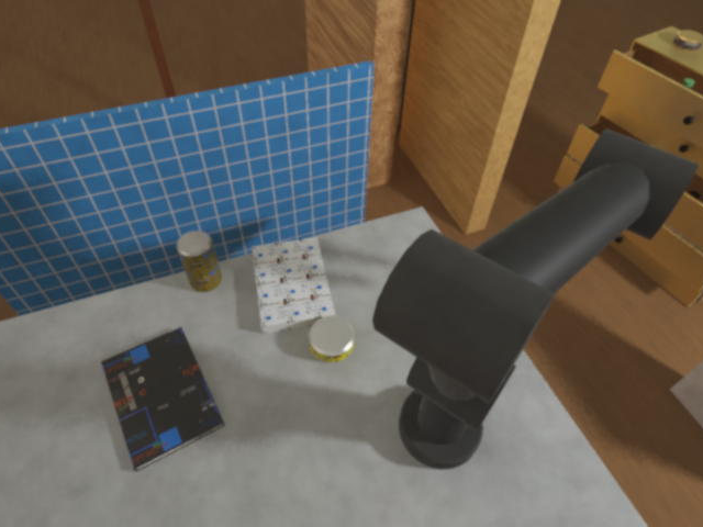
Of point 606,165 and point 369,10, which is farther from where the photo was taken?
point 369,10

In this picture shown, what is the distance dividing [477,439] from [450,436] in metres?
0.061

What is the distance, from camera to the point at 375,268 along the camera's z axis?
107.3 cm

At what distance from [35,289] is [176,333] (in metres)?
0.703

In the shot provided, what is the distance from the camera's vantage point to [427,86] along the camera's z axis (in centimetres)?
203.0

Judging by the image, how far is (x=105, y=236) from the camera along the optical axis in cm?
133.9

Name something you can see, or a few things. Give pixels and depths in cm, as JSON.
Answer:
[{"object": "can", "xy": [331, 339], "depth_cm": 91.5}, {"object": "book", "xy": [291, 284], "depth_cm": 100.9}]

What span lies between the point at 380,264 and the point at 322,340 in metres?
0.249

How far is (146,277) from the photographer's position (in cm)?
150.5

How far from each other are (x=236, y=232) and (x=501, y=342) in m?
1.247

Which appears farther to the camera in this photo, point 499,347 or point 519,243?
point 519,243

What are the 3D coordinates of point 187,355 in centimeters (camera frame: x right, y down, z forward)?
(-30.3, 17.0, 91.3)

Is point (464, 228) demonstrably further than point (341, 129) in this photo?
Yes

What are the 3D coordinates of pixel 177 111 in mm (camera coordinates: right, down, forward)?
(-407, -356, 1157)

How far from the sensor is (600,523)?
76.0 cm

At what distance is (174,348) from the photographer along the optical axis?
922 mm

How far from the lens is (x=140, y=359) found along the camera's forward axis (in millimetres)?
905

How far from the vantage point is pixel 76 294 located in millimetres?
1450
